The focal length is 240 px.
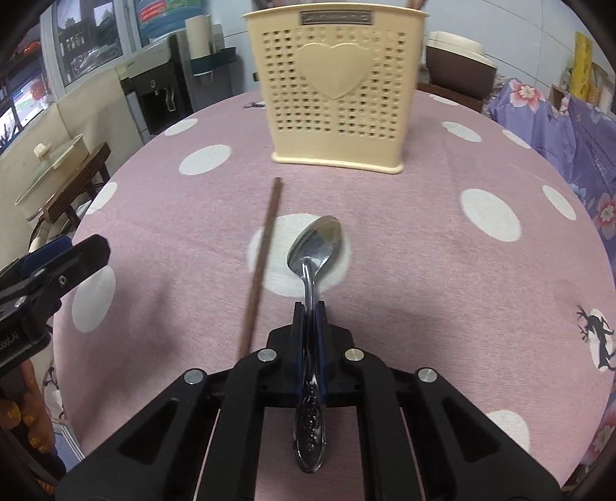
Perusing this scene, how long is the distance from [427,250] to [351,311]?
2.85 inches

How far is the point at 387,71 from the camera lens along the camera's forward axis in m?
0.134

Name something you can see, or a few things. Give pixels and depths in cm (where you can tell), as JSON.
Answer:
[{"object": "brown chopstick", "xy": [264, 254], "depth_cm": 15.9}, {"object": "purple flowered cover", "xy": [558, 127]}, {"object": "metal spoon", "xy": [314, 247], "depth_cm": 14.4}]

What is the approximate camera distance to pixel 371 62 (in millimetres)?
131

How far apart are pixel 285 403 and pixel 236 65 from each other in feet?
3.520

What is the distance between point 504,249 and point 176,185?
1.068ft

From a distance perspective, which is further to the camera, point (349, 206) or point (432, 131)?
point (432, 131)

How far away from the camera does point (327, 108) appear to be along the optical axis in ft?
0.579

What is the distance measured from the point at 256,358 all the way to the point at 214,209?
0.155 metres

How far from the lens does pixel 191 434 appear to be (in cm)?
4.5

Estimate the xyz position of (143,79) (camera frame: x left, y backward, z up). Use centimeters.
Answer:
(64.2, -56.5, 65.8)

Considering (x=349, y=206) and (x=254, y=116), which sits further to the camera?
(x=254, y=116)

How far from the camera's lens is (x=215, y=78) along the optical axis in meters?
0.704

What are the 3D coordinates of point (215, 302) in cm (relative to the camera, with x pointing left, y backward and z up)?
(5.9, -13.9, -3.4)

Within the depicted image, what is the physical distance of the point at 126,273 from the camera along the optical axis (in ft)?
0.515

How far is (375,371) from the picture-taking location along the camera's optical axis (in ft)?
0.226

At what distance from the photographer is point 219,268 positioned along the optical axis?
15.5 centimetres

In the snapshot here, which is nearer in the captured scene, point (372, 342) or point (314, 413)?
point (314, 413)
